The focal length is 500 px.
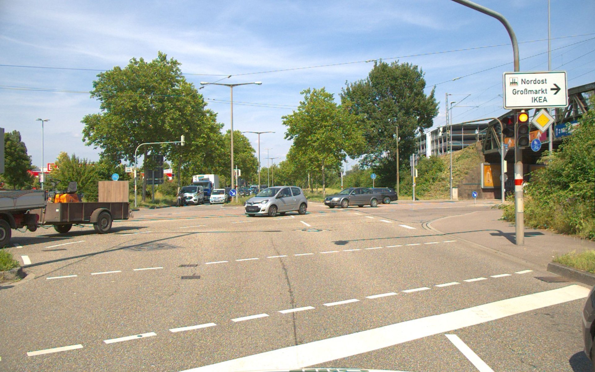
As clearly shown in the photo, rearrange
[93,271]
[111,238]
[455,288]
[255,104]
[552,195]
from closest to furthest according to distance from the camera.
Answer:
[455,288] < [93,271] < [111,238] < [552,195] < [255,104]

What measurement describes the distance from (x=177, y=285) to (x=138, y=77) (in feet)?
135

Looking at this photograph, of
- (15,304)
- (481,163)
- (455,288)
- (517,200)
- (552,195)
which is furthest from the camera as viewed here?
(481,163)

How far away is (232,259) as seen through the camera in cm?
1009

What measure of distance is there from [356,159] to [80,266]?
57370mm

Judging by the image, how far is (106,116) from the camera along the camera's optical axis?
4961cm

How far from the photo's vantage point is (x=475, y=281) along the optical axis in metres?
7.93

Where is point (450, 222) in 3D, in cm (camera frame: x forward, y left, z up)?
(1968, -581, -147)

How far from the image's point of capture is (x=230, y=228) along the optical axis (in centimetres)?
1752

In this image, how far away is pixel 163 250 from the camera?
11.8 metres

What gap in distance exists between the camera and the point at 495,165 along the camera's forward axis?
59900 mm

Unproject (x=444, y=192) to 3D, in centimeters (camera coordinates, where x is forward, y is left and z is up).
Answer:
(5717, -1620, -104)

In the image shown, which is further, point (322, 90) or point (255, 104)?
point (322, 90)

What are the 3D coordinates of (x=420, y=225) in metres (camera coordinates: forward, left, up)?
(18.39, -4.32, -1.50)

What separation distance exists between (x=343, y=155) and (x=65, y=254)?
4786 centimetres

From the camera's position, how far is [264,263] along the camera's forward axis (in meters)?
9.76

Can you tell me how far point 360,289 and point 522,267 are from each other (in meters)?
3.78

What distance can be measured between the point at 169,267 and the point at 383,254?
14.9 ft

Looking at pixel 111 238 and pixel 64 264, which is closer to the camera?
pixel 64 264

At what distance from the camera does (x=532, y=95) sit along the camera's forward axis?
1223 cm

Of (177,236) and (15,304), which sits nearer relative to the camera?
(15,304)

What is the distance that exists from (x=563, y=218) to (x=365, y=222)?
760 cm

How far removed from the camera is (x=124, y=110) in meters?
45.4
